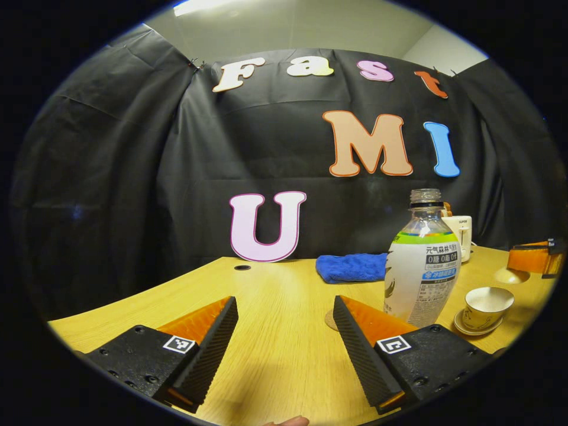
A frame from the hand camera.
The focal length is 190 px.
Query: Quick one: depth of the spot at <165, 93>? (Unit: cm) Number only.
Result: 57.2
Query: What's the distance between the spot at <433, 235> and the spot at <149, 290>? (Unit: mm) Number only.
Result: 487
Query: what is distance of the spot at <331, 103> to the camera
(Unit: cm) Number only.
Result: 66.7
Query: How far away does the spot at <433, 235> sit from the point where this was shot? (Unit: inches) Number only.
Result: 4.0
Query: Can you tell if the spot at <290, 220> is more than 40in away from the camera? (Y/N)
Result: N
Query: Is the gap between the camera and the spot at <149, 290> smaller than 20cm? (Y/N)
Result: N
